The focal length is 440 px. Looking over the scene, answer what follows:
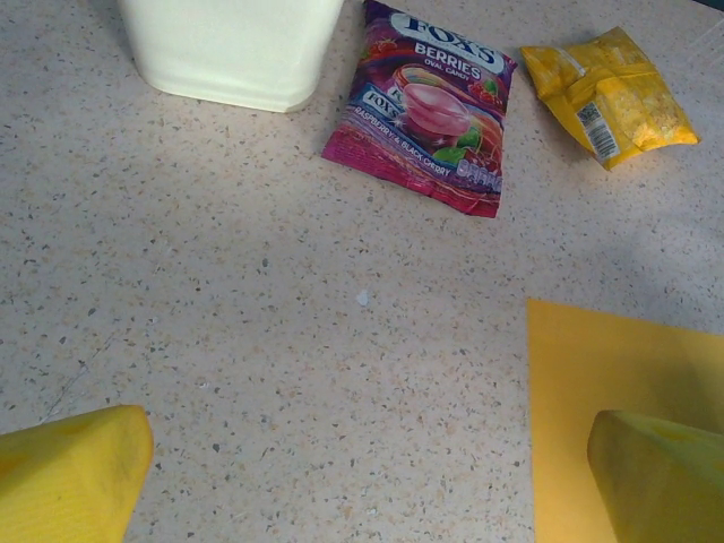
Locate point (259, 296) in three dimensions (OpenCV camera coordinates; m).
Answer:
(-0.060, 0.015, 0.259)

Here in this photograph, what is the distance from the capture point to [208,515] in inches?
8.47

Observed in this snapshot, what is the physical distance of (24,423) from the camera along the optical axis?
0.679ft

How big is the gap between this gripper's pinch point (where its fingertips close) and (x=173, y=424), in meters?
0.169

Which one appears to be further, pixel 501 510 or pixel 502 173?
pixel 502 173

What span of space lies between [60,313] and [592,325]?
33.8 centimetres

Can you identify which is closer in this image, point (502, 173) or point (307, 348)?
point (307, 348)

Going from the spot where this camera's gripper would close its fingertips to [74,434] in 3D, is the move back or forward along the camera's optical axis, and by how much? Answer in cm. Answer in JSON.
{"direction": "back", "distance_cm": 1.7}

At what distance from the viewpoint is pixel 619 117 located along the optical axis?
1.161ft

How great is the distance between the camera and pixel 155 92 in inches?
11.20

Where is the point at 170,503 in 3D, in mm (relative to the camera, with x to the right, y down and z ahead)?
(-93, 113, 212)

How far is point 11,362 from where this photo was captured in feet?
0.700

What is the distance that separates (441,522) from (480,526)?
24 mm

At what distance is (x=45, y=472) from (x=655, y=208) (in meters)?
0.446

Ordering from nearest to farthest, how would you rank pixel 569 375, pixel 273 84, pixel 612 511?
1. pixel 612 511
2. pixel 273 84
3. pixel 569 375

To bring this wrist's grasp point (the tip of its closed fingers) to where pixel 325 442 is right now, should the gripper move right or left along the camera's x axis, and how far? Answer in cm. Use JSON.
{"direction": "left", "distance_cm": 2.1}

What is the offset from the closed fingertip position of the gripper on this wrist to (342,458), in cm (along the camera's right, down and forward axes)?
(-1.2, 6.9, 14.8)

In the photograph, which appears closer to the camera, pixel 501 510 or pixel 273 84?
pixel 501 510

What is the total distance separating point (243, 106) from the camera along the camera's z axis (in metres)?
0.297

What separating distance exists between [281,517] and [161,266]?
0.150 meters

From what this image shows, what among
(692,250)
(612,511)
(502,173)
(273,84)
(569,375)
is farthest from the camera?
(692,250)

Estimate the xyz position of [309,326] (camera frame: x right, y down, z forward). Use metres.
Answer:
(-0.031, 0.033, 0.261)

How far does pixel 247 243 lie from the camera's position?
10.53 inches

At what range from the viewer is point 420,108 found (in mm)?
308

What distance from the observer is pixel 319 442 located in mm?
241

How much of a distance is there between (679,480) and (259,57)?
26.8cm

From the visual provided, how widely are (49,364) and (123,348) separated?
0.034 m
